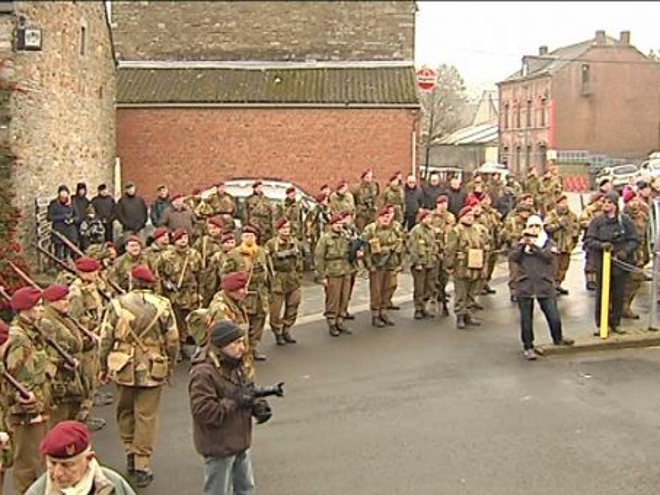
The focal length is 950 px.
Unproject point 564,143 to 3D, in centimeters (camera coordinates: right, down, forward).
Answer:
(1602, -712, 6513)

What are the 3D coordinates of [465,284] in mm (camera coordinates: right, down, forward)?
(2068, 567, 14512)

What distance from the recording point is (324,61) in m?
33.4

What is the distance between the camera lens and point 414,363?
12.4m

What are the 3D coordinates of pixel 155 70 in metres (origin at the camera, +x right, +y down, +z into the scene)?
(-6.02, -6.10, 32.45)

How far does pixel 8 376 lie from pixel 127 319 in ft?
4.62

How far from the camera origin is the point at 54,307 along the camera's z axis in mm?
8066

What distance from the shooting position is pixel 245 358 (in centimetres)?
802

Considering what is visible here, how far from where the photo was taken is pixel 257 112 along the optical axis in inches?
1153

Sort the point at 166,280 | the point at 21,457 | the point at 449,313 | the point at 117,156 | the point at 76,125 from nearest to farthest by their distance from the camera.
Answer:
the point at 21,457 < the point at 166,280 < the point at 449,313 < the point at 76,125 < the point at 117,156

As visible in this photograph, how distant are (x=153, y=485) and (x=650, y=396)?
5616 millimetres

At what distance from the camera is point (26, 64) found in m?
18.0

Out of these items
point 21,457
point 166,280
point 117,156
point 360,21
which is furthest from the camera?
point 360,21

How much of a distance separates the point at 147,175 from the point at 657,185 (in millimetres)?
16258

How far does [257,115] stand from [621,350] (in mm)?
18559

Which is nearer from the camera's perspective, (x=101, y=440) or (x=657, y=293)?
(x=101, y=440)

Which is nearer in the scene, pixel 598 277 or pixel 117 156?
pixel 598 277

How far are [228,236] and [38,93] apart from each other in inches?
304

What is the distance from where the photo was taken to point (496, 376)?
1159 cm

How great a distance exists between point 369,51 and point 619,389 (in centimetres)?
2446

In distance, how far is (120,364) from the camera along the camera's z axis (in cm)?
796

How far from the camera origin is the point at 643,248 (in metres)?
15.4

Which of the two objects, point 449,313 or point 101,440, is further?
point 449,313
